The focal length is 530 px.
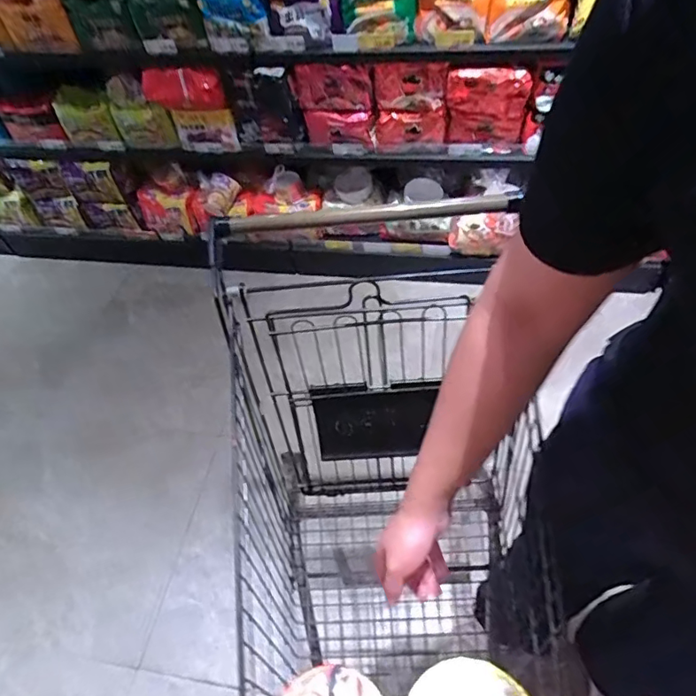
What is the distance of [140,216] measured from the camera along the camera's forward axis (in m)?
1.73

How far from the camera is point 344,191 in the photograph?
1.58 m

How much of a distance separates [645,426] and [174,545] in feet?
3.77

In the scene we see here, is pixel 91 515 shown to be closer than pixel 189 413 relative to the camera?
Yes

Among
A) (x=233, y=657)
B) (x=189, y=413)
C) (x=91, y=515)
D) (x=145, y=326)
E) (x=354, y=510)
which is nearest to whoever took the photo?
(x=354, y=510)

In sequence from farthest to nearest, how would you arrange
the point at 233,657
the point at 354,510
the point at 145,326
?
the point at 145,326, the point at 233,657, the point at 354,510

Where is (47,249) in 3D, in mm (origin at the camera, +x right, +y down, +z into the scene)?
(-1040, -342, 1828)

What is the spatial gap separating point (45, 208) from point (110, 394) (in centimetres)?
67.1

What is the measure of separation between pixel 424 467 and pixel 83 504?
45.69 inches

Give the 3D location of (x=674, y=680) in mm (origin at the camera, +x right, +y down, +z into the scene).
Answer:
(401, 409, 650)

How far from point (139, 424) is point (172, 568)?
1.386ft

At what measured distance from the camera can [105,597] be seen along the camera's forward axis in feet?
4.04

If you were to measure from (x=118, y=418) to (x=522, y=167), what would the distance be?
4.378 ft

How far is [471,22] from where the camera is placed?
1190 millimetres

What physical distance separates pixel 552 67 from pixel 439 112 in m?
0.28

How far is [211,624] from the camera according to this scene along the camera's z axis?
1.20 meters

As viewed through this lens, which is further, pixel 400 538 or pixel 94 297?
pixel 94 297

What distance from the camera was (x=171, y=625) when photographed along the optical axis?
1.20 m

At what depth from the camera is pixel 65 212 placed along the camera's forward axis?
1.73 m

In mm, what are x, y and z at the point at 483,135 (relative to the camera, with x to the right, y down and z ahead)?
(355, -556, 1379)

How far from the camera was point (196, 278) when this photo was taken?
1.84 metres

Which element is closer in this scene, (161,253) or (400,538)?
(400,538)

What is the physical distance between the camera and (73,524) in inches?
52.78
